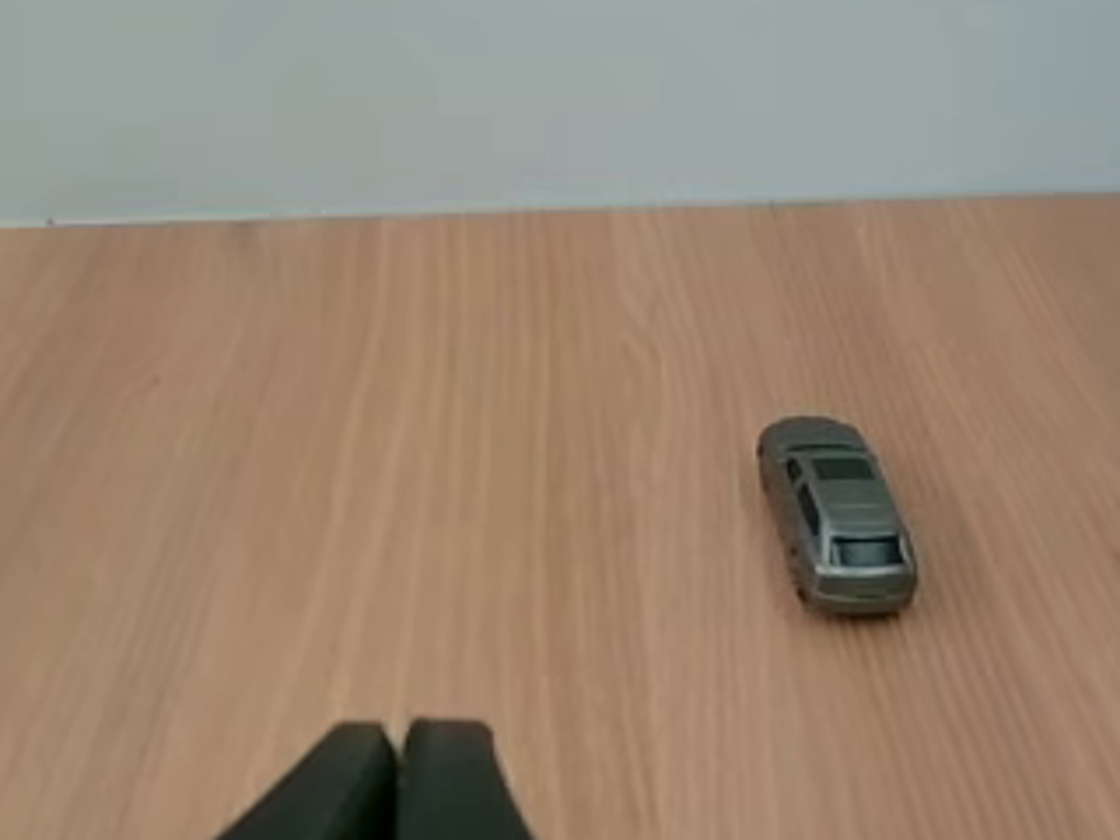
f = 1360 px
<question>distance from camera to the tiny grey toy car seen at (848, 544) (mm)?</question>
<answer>About 305 mm.</answer>
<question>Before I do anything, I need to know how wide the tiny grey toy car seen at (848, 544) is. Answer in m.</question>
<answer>About 0.027 m.</answer>
